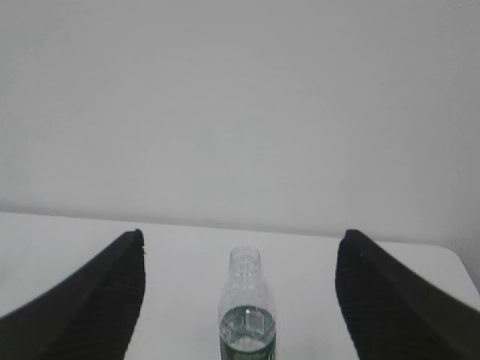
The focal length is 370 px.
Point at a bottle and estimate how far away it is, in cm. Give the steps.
Position in the image: (247, 330)
Opposite edges: (220, 303), (274, 303)
Size in pixels = 274 - 220 = 54 px
True size ≈ 5.2 cm
Distance from the camera = focal length × true size / size in pixels = 370 × 5.2 / 54 = 35.6 cm
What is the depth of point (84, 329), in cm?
8.1
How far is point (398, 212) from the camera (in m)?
0.601
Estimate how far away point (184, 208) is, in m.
0.646
